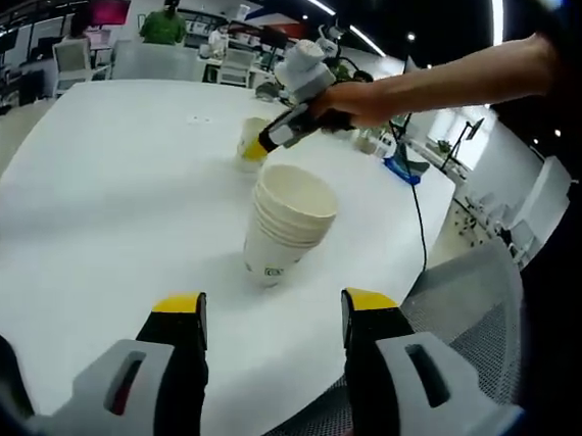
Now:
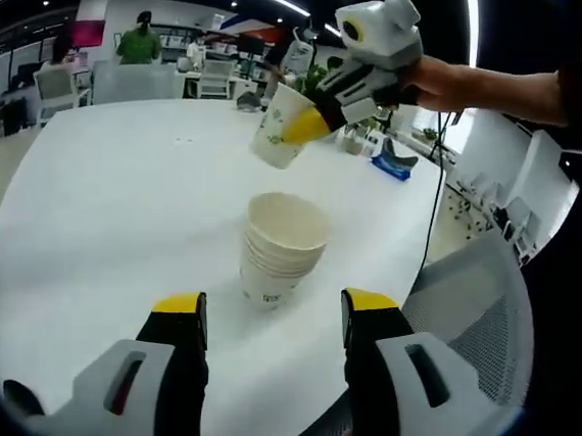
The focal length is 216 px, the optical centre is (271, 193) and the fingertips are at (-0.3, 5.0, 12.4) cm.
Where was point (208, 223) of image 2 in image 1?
[216, 196]
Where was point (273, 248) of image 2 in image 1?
[284, 213]
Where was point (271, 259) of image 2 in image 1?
[279, 225]
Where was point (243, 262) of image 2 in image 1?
[249, 234]
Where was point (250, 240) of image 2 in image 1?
[261, 205]
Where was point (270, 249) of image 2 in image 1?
[281, 214]
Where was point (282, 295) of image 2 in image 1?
[284, 270]
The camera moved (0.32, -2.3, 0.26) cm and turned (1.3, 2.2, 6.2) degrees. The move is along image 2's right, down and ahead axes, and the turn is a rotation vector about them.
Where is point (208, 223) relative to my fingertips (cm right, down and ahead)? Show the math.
Match in image 1: (216, 196)
Lens distortion: small
Corrected for the turn = (216, 196) rotated by (-1.3, -2.2, -6.2) degrees = (208, 207)
Parallax in y = 207 - 223 = -16 px
Pixels from centre = 207 - 193 = 14 px
Depth = (focal length × move down - pixels from centre × move ahead) / parallax = (216 × (-2.3) - 14 × 0.26) / (-16) = (-496.8 - 3.64) / (-16) = -500.44 / (-16) = 31.3 cm
Right of the camera ≈ -9.5 cm
Down from the camera ≈ 4.5 cm
From the fingertips = (right, down, depth) - fingertips = (-9.5, 4.5, 31.3) - (-0.3, 5.0, 12.4) = (-9.2, -0.5, 18.9) cm
Between the fingers? no
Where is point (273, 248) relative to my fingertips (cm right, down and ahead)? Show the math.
Match in image 1: (284, 213)
Lens distortion: small
Corrected for the turn = (284, 213) rotated by (-1.3, -2.2, -6.2) degrees = (278, 217)
Parallax in y = 217 - 248 = -31 px
Pixels from centre = 217 - 193 = 24 px
Depth = (focal length × move down - pixels from centre × move ahead) / parallax = (216 × (-2.3) - 24 × 0.26) / (-31) = (-496.8 - 6.24) / (-31) = -503.04 / (-31) = 16.2 cm
Right of the camera = (x - centre x) × depth / focal length = (273 - 271) × 16.2 / 216 = 0.1 cm
Down from the camera = (y - centre y) × depth / focal length = (248 - 193) × 16.2 / 216 = 4.1 cm
From the fingertips = (right, down, depth) - fingertips = (0.1, 4.1, 16.2) - (-0.3, 5.0, 12.4) = (0.4, -0.9, 3.8) cm
Between the fingers? no
